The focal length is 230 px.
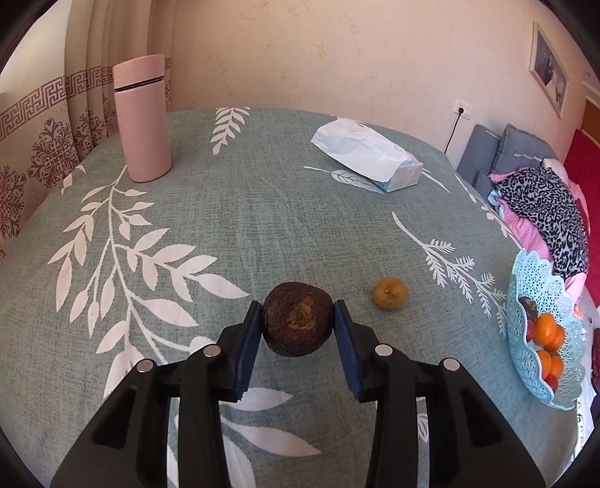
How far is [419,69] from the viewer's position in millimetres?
772

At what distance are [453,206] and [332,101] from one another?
829 mm

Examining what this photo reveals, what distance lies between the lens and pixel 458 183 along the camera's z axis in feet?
1.278

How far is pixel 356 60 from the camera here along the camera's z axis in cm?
74.6

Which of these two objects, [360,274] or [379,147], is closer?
[360,274]

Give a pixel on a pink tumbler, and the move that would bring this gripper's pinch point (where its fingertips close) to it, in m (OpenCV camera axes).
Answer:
(143,120), offset (-0.175, -0.179, 0.059)

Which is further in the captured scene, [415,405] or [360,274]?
[360,274]

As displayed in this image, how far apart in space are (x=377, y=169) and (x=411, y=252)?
11.1 centimetres

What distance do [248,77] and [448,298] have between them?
100.0 centimetres

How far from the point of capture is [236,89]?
2.550 feet

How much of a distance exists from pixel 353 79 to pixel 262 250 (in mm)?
1017

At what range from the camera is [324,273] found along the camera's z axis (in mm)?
191

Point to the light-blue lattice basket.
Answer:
(533, 270)

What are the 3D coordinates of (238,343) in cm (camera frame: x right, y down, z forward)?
(-2.3, 3.7, 8.3)

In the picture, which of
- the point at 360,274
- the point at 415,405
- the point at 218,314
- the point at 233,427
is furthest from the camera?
the point at 360,274

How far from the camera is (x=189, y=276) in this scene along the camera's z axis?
167 millimetres

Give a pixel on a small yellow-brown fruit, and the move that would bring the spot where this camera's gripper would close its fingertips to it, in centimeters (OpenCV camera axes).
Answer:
[390,294], offset (7.1, 0.0, 3.3)

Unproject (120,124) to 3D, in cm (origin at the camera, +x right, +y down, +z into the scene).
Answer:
(-20.8, -14.6, 18.2)

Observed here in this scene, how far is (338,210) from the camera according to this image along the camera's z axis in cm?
24.7

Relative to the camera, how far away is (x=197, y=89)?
2.403 feet

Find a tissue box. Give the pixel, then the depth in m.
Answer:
(371, 158), 0.271 m
